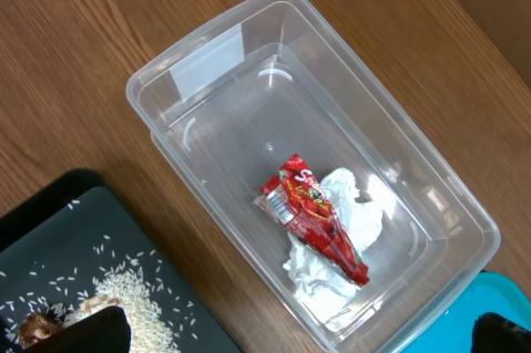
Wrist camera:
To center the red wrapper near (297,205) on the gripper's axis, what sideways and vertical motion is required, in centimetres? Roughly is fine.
1 to the left / 8 down
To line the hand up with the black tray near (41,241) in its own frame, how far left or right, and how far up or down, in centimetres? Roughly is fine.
26 to the left / 12 down
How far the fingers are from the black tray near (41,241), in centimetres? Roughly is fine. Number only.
37
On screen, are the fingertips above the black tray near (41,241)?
no
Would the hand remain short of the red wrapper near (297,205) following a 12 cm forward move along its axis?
yes
